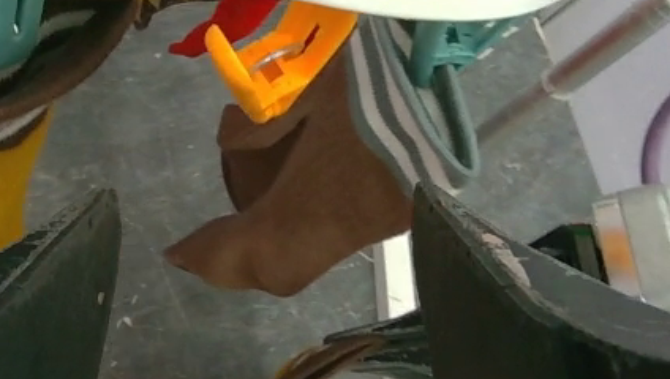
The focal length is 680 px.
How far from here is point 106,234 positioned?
13.2 cm

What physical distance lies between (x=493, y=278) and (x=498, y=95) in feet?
2.57

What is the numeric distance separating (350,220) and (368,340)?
0.06m

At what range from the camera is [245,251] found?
35.5cm

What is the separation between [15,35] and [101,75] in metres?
0.48

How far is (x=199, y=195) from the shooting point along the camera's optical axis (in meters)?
0.60

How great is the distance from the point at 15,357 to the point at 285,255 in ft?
0.83

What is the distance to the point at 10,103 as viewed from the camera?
0.16 metres

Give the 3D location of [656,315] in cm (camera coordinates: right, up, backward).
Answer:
(3.8, -1.5, -8.8)

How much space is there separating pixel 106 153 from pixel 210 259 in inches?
9.72

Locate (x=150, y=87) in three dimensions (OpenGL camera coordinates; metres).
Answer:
(-0.172, 0.095, -0.617)

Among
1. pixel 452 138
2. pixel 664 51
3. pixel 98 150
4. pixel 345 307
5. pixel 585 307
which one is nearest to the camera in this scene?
pixel 585 307

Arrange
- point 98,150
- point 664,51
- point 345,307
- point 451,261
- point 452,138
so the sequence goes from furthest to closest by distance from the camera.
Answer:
point 664,51
point 345,307
point 98,150
point 452,138
point 451,261

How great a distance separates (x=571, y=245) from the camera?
28.4cm

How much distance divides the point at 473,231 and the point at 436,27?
11.9 cm

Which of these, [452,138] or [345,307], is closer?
[452,138]

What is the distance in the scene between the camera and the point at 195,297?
0.57 meters

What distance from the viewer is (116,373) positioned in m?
0.51

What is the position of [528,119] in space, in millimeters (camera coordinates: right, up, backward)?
(136, 51, -496)

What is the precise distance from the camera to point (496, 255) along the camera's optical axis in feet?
0.35

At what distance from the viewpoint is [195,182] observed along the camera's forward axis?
0.60 metres

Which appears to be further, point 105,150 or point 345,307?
point 345,307

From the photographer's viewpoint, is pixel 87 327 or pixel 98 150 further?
pixel 98 150
